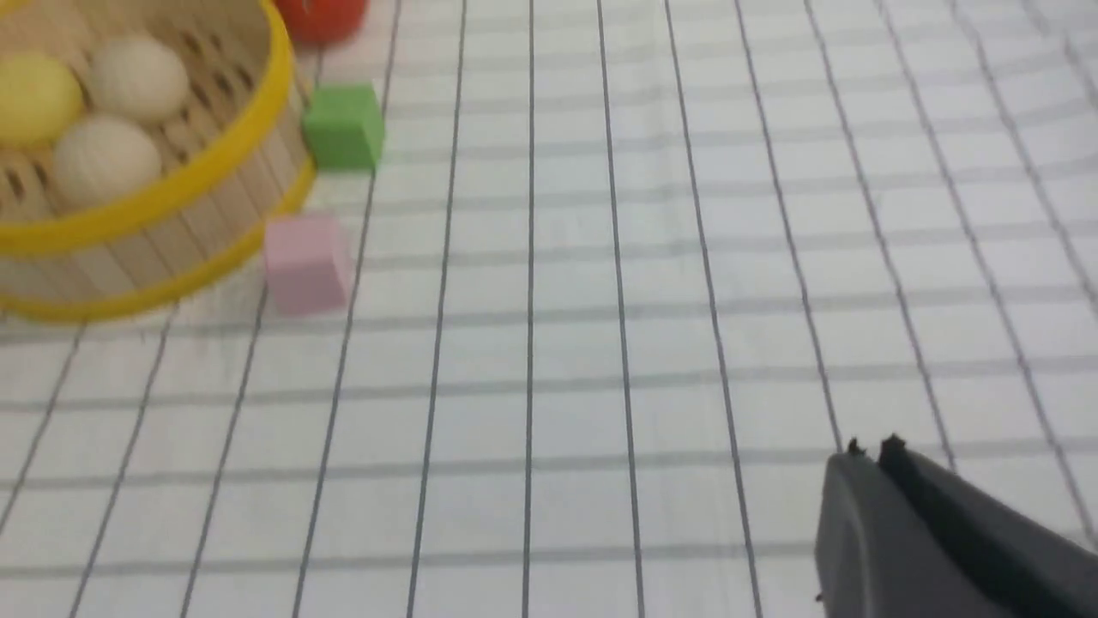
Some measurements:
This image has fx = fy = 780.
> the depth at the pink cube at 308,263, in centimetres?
It's 38.8 cm away.
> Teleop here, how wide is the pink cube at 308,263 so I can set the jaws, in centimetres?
4.4 cm or so.
